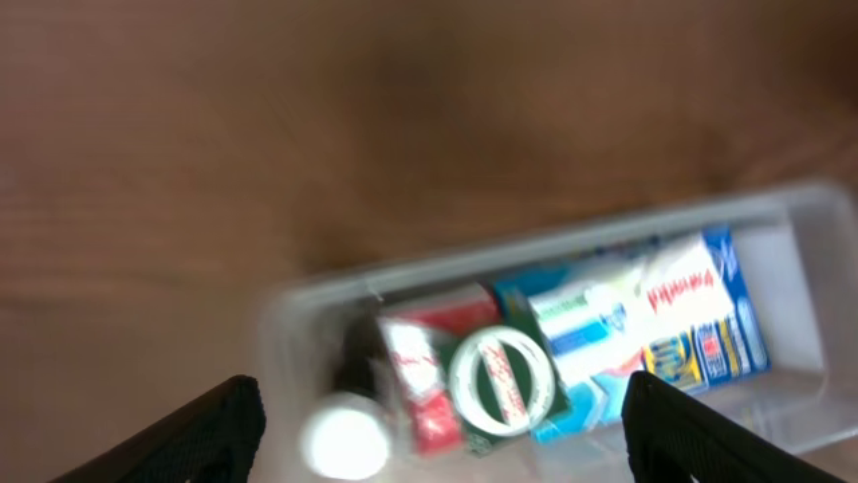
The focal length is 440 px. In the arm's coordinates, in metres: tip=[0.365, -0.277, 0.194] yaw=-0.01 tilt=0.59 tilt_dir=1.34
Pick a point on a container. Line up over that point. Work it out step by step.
Container: at (794, 403)
Spot straight below the gripper: (389, 332)
Gap right in the picture ≈ 0.233 m
Gap up in the picture ≈ -0.040 m
Picture right, in the arm's axes = (cos(yaw), sin(yaw)) = (cos(-0.01), sin(-0.01)) = (1.000, -0.010)
Picture up, in the arm's axes = (-sin(yaw), cos(yaw)) = (0.010, 1.000)
Move = gap right × picture right + gap up × picture up = 0.233 × (1.000, -0.010) + (-0.040) × (0.010, 1.000) = (0.233, -0.042) m
Target = tip + move = (0.365, -0.277) + (0.233, -0.042) = (0.598, -0.319) m
Distance to move = √(0.233² + (-0.042)²) = 0.237 m
Lined up before the move (within 0.02 m)? 0.237 ≥ 0.02, so no
